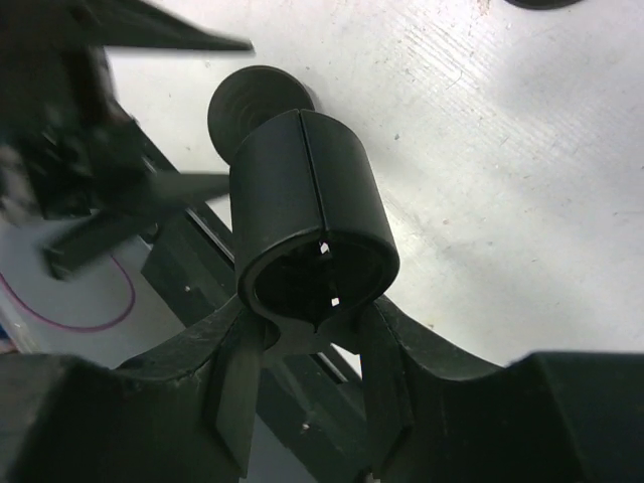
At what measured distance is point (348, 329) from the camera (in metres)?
0.14

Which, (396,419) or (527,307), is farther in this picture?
(527,307)

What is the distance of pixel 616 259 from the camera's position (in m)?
0.31

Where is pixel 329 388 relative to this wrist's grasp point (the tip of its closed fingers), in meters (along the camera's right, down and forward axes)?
(0.014, 0.159, 0.323)

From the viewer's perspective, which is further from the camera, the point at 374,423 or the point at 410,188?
the point at 410,188

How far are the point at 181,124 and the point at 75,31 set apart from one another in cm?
36.1

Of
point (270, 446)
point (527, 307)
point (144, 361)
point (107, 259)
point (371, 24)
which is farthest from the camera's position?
point (107, 259)

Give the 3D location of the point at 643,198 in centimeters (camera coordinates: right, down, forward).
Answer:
(24.7, -3.2, 30.0)

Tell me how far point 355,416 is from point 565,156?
0.35 m

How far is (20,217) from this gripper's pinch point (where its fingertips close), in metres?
0.15

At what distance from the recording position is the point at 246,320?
0.10 metres

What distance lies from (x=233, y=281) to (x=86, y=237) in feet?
1.06

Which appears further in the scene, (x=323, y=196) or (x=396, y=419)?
(x=323, y=196)

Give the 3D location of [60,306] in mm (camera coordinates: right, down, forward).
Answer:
(-389, 100, 588)

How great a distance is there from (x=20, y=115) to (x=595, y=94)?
37.3 centimetres

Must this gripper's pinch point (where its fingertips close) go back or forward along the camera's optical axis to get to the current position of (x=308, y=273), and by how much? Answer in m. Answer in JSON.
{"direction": "back", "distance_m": 0.023}

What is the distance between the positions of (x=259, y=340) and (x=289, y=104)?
1.057ft

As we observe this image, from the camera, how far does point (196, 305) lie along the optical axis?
0.55 m

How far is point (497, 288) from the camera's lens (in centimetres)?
36.1

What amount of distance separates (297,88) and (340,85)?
46mm

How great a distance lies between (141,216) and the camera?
221mm

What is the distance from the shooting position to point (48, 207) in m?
0.21

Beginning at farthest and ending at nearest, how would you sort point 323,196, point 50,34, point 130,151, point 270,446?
point 270,446, point 130,151, point 50,34, point 323,196

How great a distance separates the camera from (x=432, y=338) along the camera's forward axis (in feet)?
0.29

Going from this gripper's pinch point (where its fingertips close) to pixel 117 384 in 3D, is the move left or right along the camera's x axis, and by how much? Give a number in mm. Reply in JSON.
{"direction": "left", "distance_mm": 19}

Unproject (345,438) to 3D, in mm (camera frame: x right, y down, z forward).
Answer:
(31, 237, 471)

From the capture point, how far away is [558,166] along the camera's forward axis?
1.057 feet
